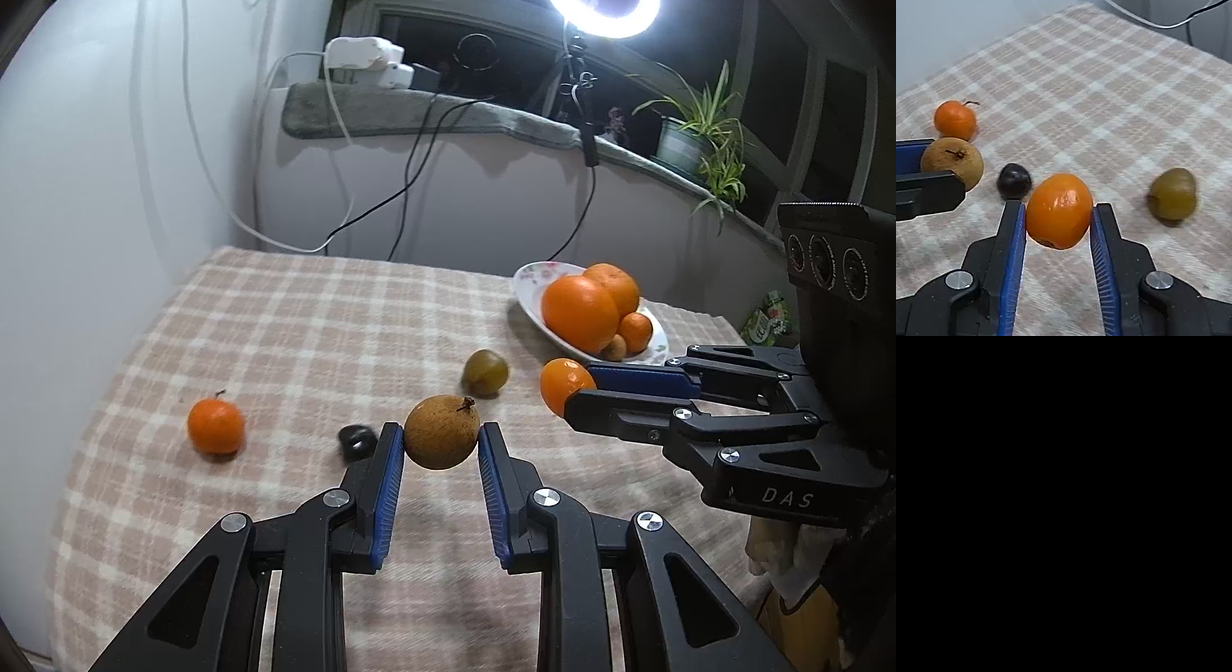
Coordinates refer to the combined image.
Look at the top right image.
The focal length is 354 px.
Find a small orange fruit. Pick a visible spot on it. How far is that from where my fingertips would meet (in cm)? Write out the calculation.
Where the fingertips would meet: at (1056, 220), depth: about 12.9 cm
Small orange fruit: at (1059, 211), depth: about 11.7 cm
Ahead = object depth - fingertip depth = 11.7 - 12.9 = -1.2 cm
Right of the fingertips: about 0.1 cm
Down from the fingertips: about -0.7 cm
Total distance = sqrt(ahead^2 + right^2 + down^2) = sqrt((-1.2)^2 + 0.1^2 + (-0.7)^2) = 1.4 cm
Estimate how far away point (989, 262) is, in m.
0.089
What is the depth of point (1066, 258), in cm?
20.2
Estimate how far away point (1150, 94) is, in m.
0.303
